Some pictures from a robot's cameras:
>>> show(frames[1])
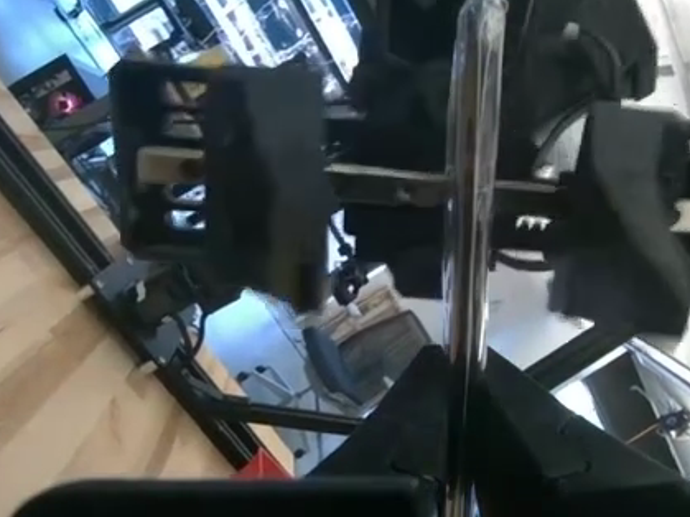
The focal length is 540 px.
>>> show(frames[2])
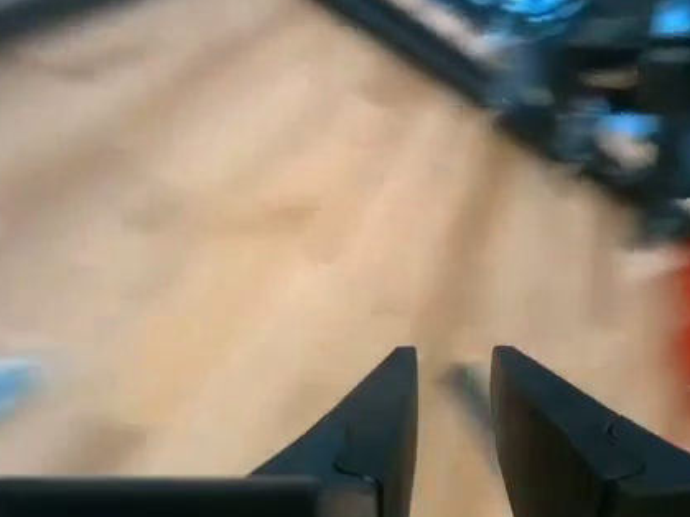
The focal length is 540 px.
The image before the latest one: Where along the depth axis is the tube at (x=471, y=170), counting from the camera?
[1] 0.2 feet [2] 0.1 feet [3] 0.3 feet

3

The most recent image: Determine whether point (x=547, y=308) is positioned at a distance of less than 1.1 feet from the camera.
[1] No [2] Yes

1

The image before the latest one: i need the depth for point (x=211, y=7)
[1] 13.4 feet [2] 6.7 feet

1

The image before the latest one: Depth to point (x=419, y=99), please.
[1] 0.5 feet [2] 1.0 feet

1

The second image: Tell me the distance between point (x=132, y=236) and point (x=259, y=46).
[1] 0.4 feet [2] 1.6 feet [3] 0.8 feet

3

